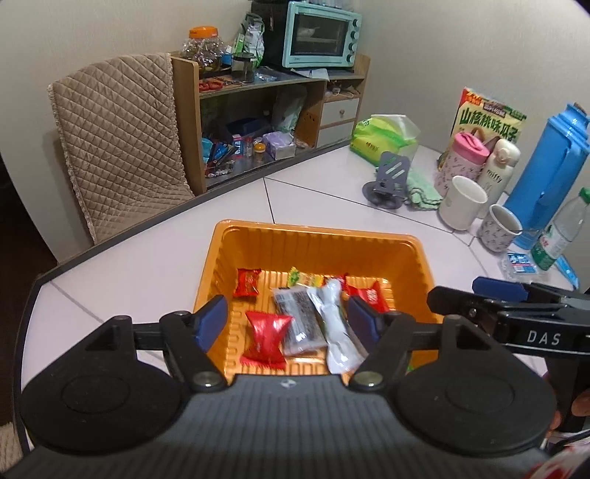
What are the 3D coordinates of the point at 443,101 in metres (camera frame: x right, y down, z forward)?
(0.698, -0.591, 0.988)

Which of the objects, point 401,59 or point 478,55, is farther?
point 401,59

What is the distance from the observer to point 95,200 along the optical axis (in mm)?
808

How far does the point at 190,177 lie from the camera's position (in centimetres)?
102.0

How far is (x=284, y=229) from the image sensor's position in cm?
34.4

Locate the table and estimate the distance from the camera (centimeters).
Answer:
(148, 265), 36.1 centimeters

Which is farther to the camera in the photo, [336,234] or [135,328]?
[336,234]

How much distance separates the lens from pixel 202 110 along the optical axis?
3.702ft

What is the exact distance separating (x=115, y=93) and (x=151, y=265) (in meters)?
0.687

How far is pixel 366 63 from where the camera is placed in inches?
44.89

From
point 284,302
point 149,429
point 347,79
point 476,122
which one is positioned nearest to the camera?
point 149,429

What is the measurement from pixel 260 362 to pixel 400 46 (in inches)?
52.56

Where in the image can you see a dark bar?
(299, 319)

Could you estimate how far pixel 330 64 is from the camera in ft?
3.583

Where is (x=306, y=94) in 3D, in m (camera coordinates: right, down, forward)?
(0.084, -0.626, 1.128)

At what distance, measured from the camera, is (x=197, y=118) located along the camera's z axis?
78.5 centimetres

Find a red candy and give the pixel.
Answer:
[266,337]

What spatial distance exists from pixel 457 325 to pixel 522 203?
23.55 inches

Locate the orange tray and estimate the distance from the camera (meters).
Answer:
(313, 243), 0.353 meters

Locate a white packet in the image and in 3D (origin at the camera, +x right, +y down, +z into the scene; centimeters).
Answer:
(337, 326), at (5.7, 10.8, 30.0)

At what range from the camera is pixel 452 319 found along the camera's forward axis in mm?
86

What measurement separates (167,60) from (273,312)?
2.846 feet
